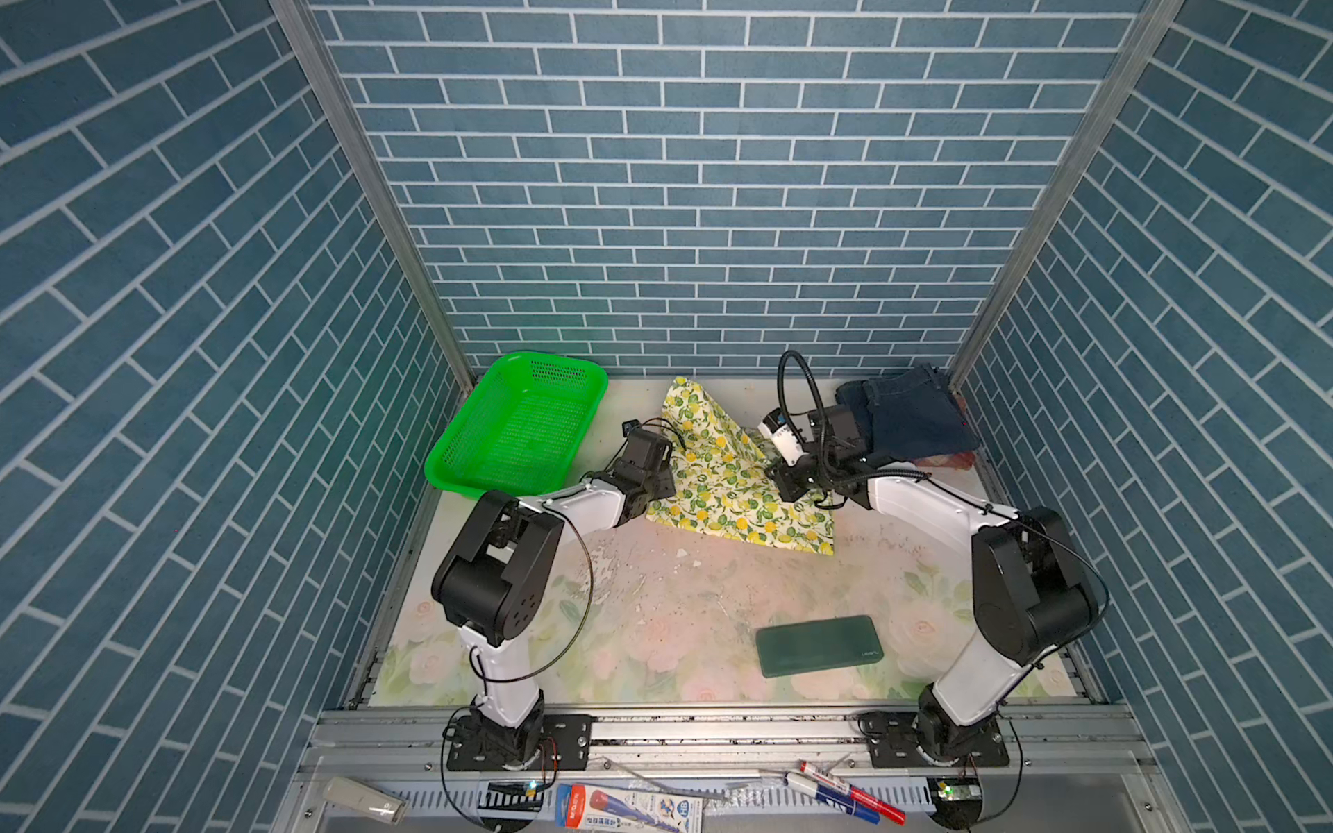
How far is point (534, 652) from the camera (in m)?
0.84
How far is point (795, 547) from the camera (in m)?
0.95
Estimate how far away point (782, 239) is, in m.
1.00
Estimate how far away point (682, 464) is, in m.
1.07
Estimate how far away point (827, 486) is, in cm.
78.9
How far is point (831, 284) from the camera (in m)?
1.08
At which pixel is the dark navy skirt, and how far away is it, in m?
(918, 413), 1.094 m
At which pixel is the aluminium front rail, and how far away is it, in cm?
(346, 763), 75.6 cm
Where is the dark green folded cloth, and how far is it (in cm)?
(850, 640), 84.1 cm
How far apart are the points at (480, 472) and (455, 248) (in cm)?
45.5
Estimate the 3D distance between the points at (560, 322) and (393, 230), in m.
0.35
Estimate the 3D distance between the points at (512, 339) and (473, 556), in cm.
78.4
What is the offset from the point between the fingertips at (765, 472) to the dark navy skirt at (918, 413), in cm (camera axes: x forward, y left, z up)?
15.8, -35.0, 11.2
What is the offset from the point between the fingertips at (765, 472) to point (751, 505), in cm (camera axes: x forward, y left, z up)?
6.0, 1.8, -7.1
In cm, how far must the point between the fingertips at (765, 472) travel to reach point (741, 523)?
11.8
